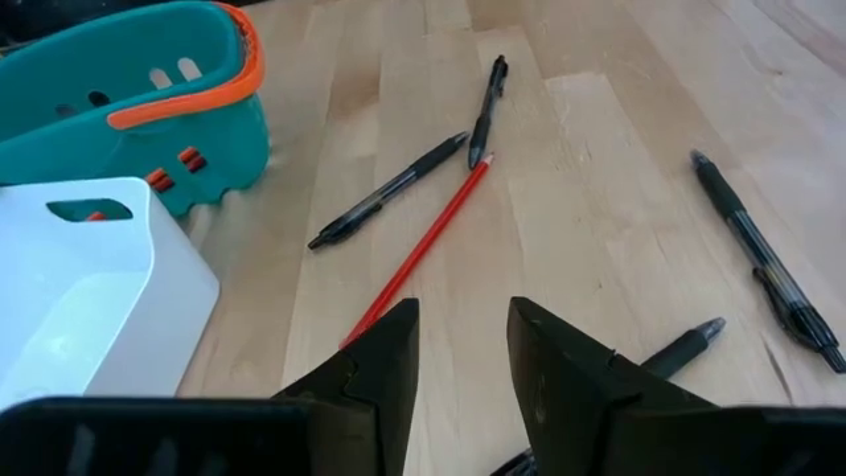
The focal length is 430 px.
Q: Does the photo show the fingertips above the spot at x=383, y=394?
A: Yes.
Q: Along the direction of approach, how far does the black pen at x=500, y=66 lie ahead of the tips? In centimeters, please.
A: That'd be 29.6 centimeters.
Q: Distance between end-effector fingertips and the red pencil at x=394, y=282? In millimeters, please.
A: My estimate: 149 millimeters.
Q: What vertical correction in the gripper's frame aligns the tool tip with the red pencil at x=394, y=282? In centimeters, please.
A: It's 5.4 centimeters down in the gripper's frame.
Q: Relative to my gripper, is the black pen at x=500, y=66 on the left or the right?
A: Right, that's it.
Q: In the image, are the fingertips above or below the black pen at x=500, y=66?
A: In the image, the fingertips are below the black pen at x=500, y=66.
